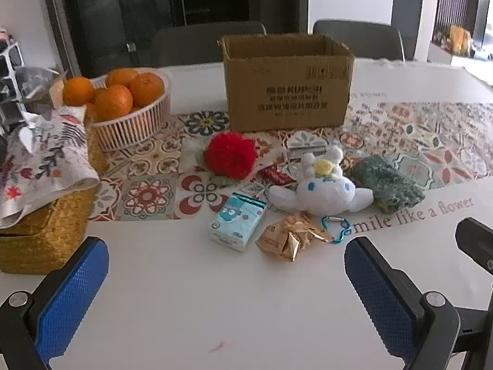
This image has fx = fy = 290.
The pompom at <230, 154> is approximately 7.4 centimeters in width.
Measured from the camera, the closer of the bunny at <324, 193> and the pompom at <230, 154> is the bunny.
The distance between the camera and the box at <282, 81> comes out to 47.9 centimeters.
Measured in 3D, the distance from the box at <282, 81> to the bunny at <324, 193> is 21.7 centimeters.
